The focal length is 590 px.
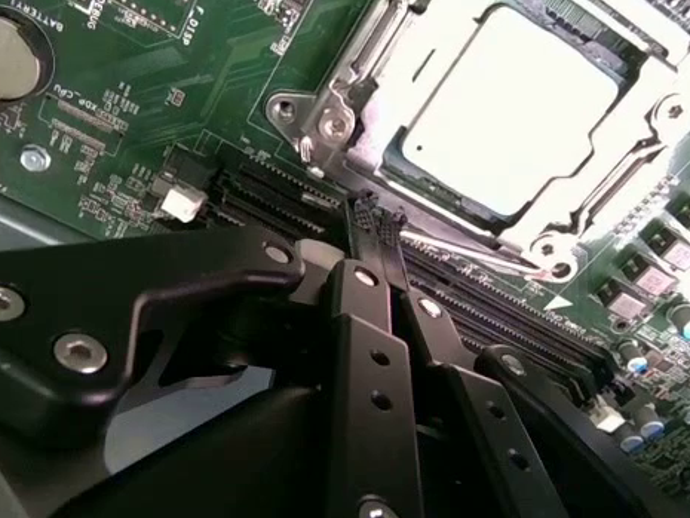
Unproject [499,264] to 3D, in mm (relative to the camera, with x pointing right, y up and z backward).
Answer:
(45, -2, -175)

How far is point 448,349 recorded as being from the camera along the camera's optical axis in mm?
117

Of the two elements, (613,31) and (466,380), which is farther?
(613,31)

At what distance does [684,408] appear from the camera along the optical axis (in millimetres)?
210

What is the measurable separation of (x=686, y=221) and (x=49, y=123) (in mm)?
175

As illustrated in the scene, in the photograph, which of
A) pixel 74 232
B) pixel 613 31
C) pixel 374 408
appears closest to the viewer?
pixel 374 408

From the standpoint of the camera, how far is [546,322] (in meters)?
0.188

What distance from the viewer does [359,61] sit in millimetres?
138

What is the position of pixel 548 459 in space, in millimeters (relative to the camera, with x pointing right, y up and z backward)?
(36, -36, -105)

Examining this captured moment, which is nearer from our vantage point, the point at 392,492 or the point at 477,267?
the point at 392,492

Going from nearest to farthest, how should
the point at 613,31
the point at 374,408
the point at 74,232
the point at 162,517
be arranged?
the point at 162,517
the point at 374,408
the point at 613,31
the point at 74,232

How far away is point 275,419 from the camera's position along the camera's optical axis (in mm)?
84

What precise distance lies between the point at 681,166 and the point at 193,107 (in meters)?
0.131

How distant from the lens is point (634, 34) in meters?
0.140

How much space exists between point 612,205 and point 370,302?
0.276ft

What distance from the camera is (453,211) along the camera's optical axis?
0.535 feet

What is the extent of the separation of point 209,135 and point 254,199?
0.021m

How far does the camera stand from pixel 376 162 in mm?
151

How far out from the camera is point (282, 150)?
0.157 metres

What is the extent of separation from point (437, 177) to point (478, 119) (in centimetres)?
1.8

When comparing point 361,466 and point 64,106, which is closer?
point 361,466

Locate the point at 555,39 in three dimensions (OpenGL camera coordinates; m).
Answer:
(0.048, 0.050, -0.136)

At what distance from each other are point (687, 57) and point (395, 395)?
115 millimetres
